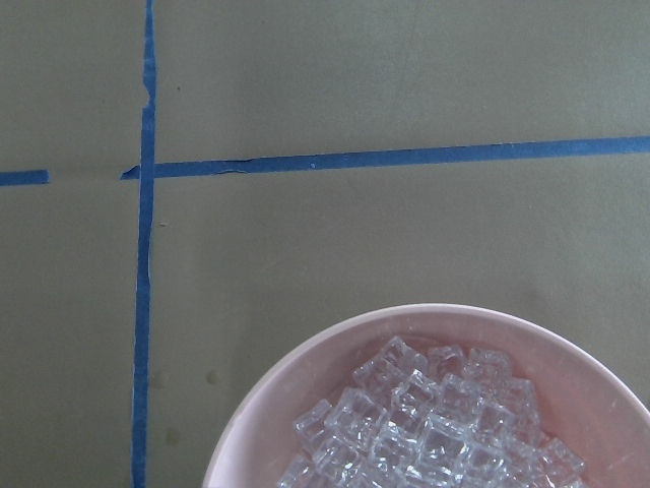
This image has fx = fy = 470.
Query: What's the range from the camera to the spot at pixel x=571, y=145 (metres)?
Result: That's 0.299 metres.
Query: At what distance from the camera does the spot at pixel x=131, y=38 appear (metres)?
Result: I'd estimate 0.337 metres.
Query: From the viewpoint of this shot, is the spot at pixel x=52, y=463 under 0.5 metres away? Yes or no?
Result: yes
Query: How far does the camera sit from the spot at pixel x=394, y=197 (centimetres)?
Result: Somewhere near 30.6 centimetres.
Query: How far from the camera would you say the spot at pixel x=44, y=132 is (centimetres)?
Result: The spot at pixel x=44, y=132 sits about 33.4 centimetres away.
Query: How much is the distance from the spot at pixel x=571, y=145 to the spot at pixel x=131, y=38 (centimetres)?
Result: That's roughly 31.0 centimetres.
